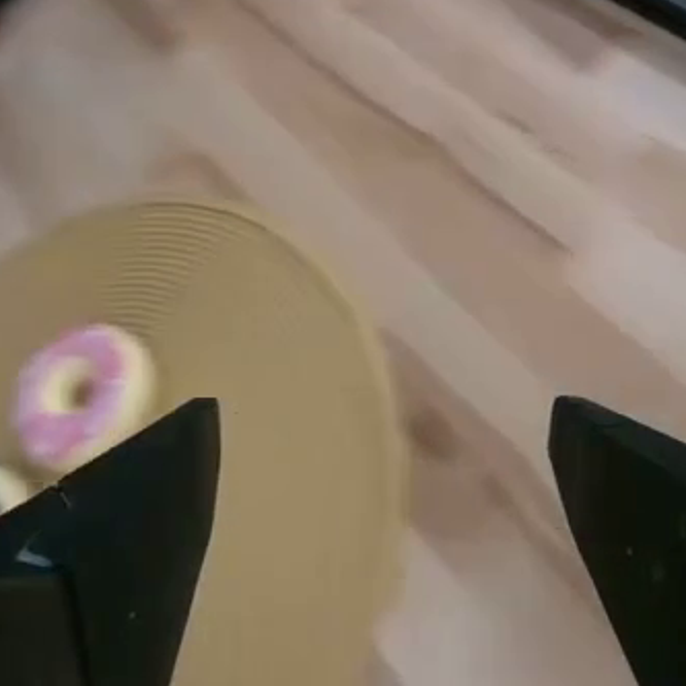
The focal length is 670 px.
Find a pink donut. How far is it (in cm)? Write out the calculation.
Position in the image: (85, 378)
Endpoints: (20, 431), (147, 355)
Apparent span = sqrt((147 - 20)^2 + (431 - 355)^2) = 148 px
Actual span: about 7.9 cm
Depth = focal length * actual span / apparent span = 670 * 7.9 / 148 = 35.8 cm
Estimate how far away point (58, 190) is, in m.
0.469
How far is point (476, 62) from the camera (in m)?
0.390
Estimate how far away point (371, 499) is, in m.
0.310
